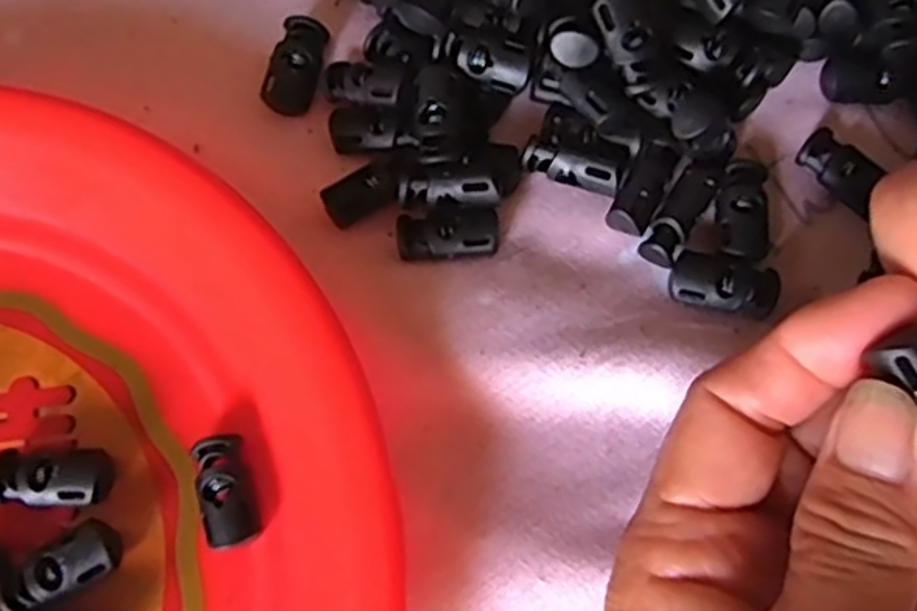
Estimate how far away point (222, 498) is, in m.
0.213
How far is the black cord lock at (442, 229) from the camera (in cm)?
23.5
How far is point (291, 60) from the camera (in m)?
0.247
